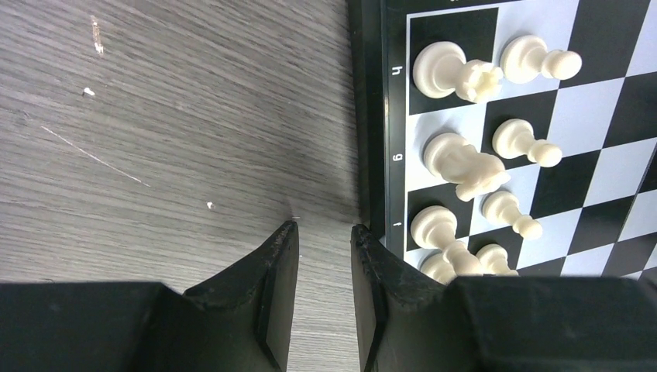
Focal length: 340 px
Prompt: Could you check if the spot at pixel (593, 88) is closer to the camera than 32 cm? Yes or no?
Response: Yes

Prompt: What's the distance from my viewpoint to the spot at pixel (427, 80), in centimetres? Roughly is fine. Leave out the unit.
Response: 11

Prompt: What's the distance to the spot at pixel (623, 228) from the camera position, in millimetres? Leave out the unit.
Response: 183

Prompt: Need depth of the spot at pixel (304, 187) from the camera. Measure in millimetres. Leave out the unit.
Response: 143

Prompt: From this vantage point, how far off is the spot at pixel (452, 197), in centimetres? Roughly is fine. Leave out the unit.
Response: 14

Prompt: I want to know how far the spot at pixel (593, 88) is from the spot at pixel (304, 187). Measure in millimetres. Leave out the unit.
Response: 125

